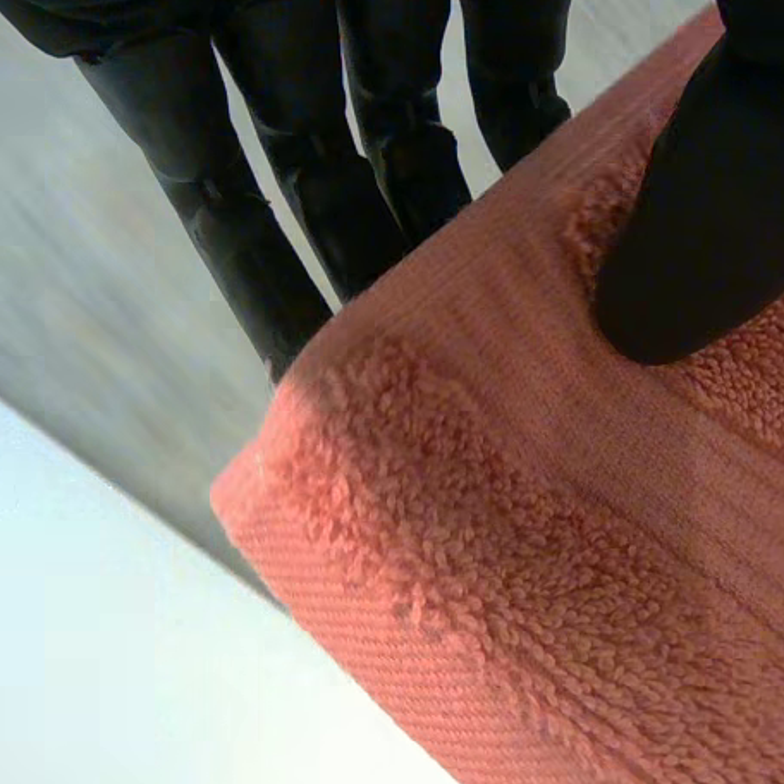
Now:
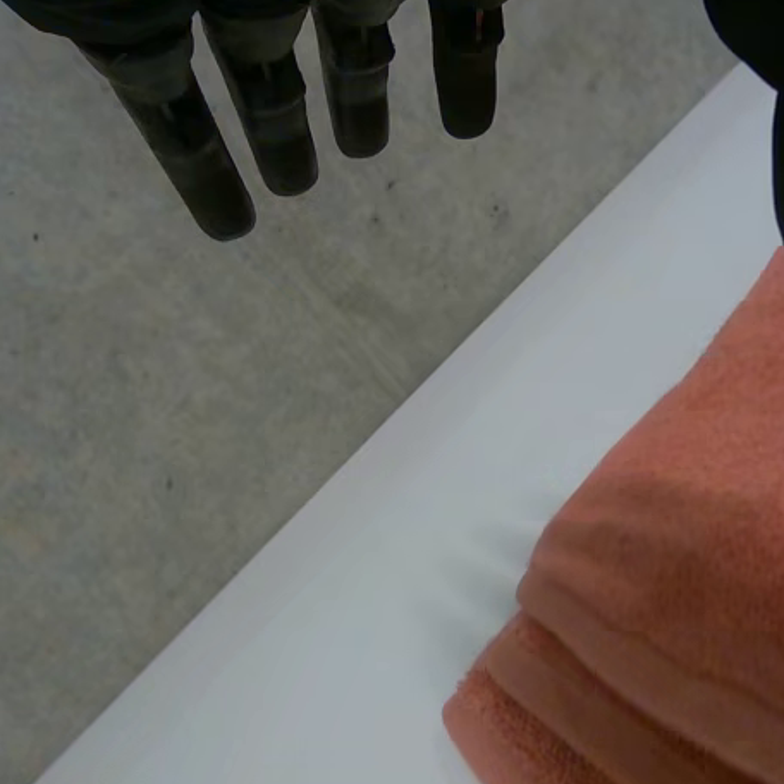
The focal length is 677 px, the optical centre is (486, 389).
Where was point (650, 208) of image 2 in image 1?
out of view
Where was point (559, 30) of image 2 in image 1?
out of view
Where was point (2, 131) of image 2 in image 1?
out of view
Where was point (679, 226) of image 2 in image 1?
out of view
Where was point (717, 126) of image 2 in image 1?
out of view
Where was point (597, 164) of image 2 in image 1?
out of view
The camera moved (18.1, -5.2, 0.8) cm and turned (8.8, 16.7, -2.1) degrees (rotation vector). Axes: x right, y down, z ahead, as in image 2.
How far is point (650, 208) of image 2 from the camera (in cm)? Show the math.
Same point in image 1: out of view, so can't triangulate
Estimated depth ~ 62.0 cm
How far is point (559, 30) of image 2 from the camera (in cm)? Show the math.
Same point in image 1: out of view, so can't triangulate
Estimated depth ~ 76.1 cm
